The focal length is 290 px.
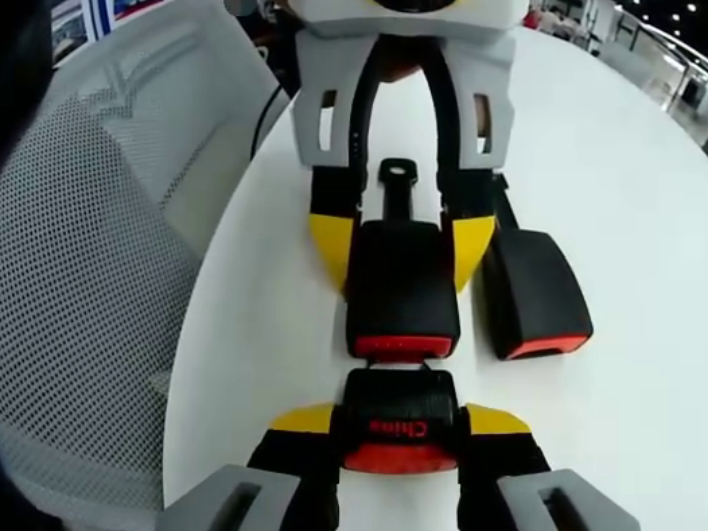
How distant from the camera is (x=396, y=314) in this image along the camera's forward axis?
12.7 centimetres

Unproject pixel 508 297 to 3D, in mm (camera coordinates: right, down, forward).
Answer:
(76, 16, 126)

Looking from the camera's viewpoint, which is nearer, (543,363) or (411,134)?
(543,363)

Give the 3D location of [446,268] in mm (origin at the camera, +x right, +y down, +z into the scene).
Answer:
(46, 2, 139)

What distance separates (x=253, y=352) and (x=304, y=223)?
9.3cm

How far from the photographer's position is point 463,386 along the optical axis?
13.1 centimetres

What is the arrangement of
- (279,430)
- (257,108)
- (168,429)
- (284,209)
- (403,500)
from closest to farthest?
(279,430), (403,500), (168,429), (284,209), (257,108)

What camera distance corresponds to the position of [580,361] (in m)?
0.126

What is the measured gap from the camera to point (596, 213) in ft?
0.609

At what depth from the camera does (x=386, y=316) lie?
0.127 meters

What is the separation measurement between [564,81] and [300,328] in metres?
0.659

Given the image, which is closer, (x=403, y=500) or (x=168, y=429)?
(x=403, y=500)

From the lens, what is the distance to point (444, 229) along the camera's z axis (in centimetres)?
14.2

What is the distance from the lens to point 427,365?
0.137 m

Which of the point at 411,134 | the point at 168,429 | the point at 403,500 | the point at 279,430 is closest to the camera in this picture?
the point at 279,430

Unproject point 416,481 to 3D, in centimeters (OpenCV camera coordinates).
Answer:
(2.7, 10.5, 10.8)

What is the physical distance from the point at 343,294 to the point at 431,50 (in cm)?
13.2

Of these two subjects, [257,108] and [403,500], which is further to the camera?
[257,108]

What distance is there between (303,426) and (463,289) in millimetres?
118

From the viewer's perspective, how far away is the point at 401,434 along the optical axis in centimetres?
9.7

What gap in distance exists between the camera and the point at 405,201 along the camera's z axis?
0.612ft

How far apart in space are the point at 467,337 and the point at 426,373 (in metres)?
0.044

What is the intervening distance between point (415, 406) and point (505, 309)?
0.066 m
